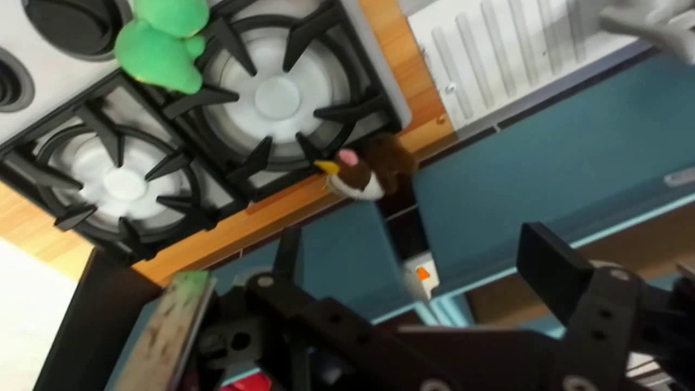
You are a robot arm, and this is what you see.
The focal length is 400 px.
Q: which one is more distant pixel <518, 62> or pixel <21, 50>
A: pixel <518, 62>
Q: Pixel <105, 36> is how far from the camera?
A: 230 millimeters
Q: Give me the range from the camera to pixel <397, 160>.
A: 275 millimeters
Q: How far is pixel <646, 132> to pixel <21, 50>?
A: 381 millimeters
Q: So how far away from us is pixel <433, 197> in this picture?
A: 296 millimeters
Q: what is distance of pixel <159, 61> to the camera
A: 219 millimeters
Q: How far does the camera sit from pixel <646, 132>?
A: 235 millimeters
